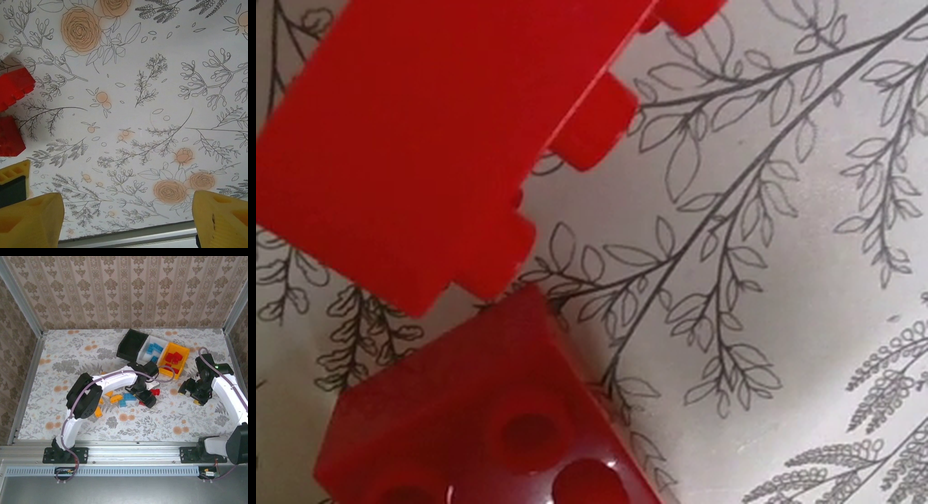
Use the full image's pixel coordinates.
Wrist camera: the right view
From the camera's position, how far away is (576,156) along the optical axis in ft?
0.22

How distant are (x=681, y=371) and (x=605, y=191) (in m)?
0.03

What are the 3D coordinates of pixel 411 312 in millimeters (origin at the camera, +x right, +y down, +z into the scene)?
(-16, 6, 64)

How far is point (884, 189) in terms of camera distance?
102mm

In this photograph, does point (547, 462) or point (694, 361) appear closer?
point (547, 462)

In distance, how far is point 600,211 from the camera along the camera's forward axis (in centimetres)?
9.6

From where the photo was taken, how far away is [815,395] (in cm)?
11.1

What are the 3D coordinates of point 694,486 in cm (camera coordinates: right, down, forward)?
(1.7, 3.8, 11.3)

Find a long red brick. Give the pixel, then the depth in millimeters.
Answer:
(478, 62), 59 millimeters

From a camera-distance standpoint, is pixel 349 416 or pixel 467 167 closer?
pixel 467 167

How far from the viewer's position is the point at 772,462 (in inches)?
4.47

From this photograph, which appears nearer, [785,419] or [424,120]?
[424,120]

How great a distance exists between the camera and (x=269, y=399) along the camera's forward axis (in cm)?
9.6

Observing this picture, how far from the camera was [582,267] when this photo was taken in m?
0.10

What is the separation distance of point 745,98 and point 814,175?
15 mm

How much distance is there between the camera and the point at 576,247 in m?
0.10

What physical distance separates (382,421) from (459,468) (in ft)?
0.04
